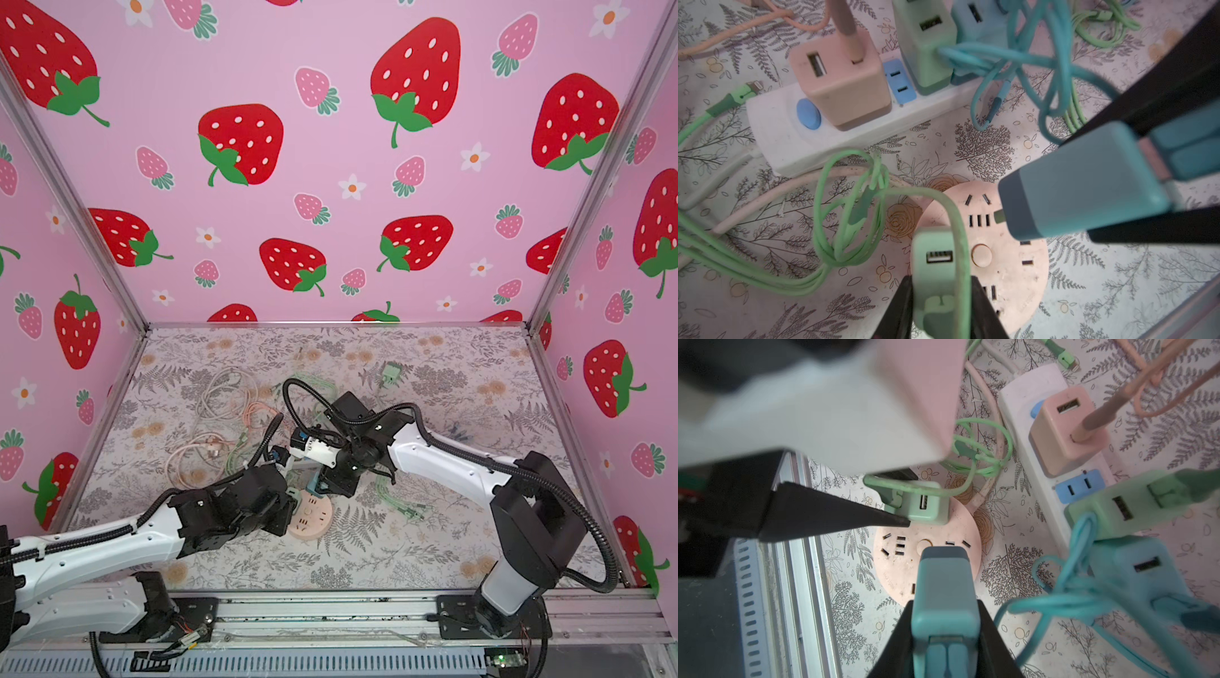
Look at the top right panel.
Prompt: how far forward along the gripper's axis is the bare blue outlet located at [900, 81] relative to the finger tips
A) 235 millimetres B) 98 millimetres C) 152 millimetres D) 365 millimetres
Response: B

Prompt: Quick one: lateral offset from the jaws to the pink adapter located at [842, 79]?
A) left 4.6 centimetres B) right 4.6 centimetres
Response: A

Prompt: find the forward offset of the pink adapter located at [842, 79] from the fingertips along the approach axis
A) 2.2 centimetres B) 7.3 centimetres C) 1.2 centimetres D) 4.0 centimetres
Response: D

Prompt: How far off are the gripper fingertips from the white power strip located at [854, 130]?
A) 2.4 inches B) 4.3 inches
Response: B

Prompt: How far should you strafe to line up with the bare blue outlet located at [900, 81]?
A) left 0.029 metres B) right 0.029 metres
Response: A

